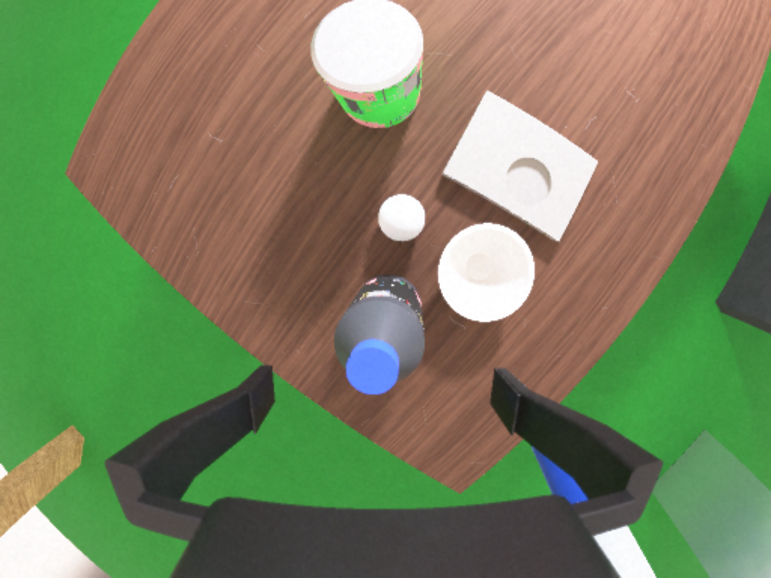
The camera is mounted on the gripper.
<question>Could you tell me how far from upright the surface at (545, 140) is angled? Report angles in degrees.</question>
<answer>90</answer>
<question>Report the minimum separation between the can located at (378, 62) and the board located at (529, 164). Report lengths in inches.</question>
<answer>1.9</answer>
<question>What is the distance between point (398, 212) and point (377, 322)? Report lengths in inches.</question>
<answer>4.0</answer>
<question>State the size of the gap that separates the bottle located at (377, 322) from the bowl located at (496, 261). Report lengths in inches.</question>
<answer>0.8</answer>
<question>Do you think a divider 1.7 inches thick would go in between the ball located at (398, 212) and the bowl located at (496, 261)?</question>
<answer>No</answer>
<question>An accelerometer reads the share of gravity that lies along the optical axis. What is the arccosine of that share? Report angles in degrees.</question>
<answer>13</answer>
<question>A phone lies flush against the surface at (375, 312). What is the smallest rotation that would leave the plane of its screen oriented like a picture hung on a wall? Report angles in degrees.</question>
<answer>33</answer>
